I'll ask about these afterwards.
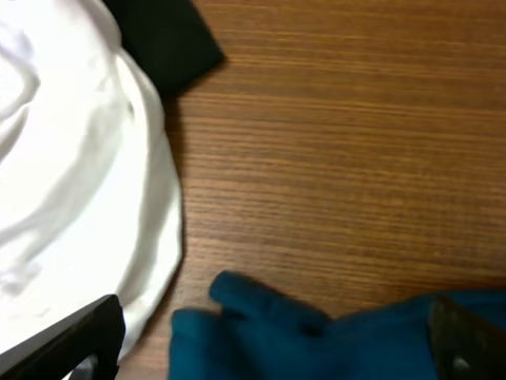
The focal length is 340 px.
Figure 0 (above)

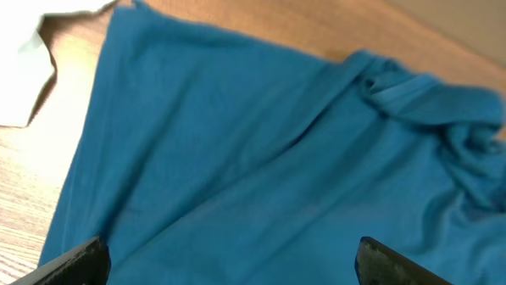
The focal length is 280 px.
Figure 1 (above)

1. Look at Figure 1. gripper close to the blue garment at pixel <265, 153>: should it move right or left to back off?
left
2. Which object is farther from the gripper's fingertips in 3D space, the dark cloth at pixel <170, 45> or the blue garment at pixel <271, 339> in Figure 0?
dark cloth
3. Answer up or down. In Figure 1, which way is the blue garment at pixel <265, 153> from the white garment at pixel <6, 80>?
down
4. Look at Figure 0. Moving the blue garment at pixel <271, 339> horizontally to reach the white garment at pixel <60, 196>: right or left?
left
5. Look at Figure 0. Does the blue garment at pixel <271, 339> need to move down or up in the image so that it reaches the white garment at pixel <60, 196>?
up
